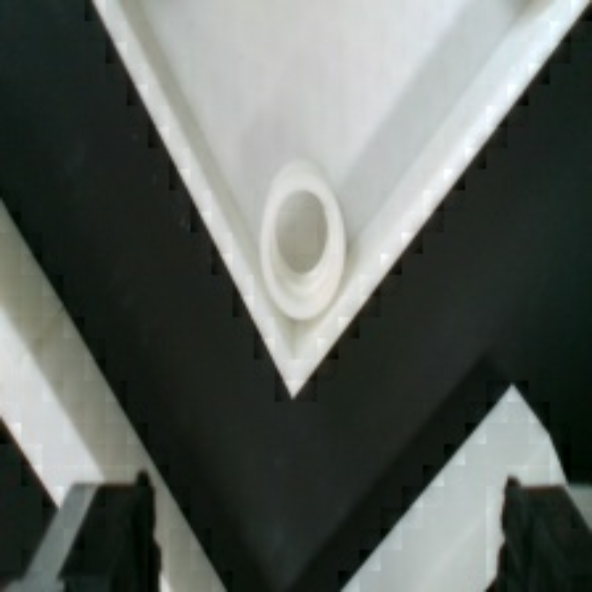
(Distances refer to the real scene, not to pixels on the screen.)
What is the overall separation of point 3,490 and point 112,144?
0.365 feet

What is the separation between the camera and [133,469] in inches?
7.03

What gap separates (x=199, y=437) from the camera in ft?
0.648

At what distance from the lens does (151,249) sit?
0.597 feet

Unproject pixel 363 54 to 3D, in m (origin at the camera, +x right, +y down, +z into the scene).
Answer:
(0.026, -0.054, 0.170)

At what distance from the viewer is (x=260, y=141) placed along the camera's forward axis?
0.173m

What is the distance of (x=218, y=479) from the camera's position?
202 millimetres

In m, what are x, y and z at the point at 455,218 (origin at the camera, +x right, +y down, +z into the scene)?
(0.069, -0.018, 0.185)

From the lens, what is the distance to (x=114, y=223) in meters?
0.179

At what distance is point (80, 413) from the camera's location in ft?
0.553

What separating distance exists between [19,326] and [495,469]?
0.202 metres

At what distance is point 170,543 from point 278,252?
3.31 inches

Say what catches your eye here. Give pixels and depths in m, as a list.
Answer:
- round socket [302, 239]: 0.178 m
- black table [318, 477]: 0.204 m

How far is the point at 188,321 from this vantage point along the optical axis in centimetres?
18.8

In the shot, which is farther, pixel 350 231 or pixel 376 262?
pixel 350 231

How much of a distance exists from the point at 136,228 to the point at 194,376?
1.77 inches

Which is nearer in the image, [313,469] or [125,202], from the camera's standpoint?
[125,202]

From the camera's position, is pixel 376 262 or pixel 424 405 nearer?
pixel 376 262
